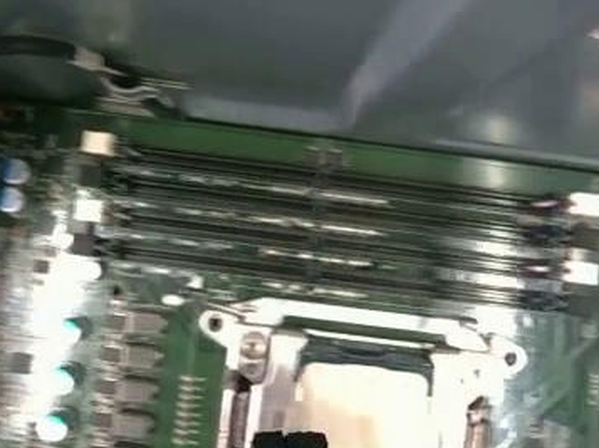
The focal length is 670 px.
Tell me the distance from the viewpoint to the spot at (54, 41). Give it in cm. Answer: 15.6 cm
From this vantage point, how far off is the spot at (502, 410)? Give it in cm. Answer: 21.7 cm
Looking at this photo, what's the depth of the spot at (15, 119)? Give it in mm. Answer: 205 mm
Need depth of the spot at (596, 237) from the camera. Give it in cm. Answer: 20.6 cm
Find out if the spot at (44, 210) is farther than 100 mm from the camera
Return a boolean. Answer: true
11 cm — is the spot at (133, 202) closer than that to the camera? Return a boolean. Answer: false
